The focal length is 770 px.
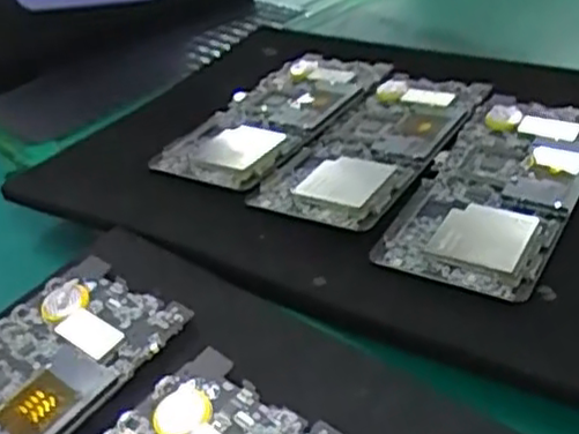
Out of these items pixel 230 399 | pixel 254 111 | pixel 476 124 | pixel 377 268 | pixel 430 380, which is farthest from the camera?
pixel 254 111

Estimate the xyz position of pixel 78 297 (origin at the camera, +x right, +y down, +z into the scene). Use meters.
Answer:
(-0.087, 0.033, 0.322)

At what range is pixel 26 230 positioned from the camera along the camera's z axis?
472 millimetres

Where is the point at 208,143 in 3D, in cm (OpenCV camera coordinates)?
(-4.4, -4.0, 42.4)

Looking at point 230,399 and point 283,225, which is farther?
point 283,225

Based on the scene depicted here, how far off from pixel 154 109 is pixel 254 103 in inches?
2.71

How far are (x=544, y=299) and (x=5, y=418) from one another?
0.212 metres

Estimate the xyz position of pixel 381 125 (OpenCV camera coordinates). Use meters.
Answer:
(0.049, -0.049, 0.413)

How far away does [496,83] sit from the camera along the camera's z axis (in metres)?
0.423

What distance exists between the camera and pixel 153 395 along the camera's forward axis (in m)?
0.277

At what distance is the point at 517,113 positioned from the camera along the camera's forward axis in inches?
15.87

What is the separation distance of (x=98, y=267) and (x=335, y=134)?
0.486ft

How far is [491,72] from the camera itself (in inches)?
16.68

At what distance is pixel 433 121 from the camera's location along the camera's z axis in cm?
40.3

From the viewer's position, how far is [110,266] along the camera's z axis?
0.337 metres

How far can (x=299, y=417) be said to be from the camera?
0.842 feet

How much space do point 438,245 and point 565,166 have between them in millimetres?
80

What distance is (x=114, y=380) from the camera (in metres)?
0.288

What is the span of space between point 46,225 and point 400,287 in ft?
0.727

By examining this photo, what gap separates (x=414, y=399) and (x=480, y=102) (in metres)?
0.193

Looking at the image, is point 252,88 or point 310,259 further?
point 252,88

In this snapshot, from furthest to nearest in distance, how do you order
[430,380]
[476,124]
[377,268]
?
[476,124] > [377,268] > [430,380]
